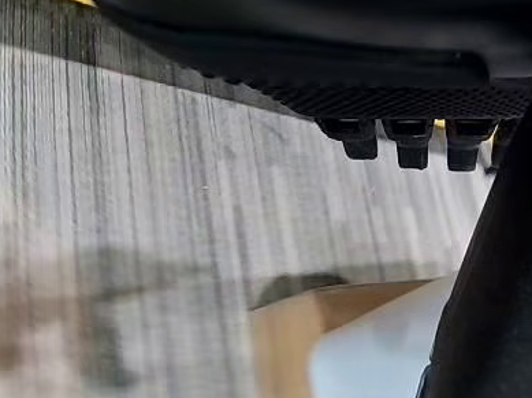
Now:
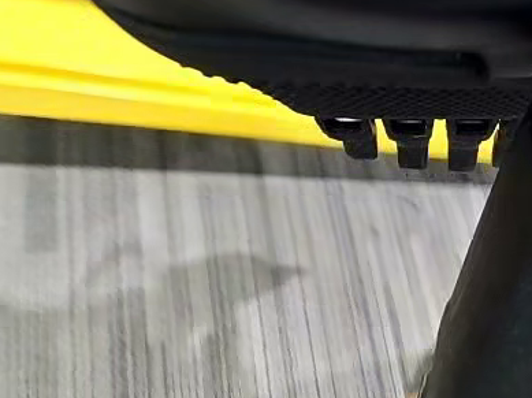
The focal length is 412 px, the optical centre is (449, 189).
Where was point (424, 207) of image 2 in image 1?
[292, 140]
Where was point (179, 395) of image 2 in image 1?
out of view
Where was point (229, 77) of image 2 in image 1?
on the gripper
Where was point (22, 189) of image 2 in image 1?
out of view
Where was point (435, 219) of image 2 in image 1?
[302, 152]
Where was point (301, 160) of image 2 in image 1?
[149, 65]
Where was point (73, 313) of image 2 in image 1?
out of view
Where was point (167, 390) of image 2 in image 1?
out of view
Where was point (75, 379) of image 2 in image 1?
out of view
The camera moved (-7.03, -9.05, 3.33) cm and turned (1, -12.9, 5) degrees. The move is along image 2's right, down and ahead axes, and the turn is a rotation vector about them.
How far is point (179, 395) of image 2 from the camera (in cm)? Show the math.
Match in image 1: out of view, so can't triangulate
Depth by eye ≈ 47.0 cm
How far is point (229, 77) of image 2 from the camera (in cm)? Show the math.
Match in image 1: it moves with the camera, so can't triangulate
Depth by eye ≈ 6.4 cm
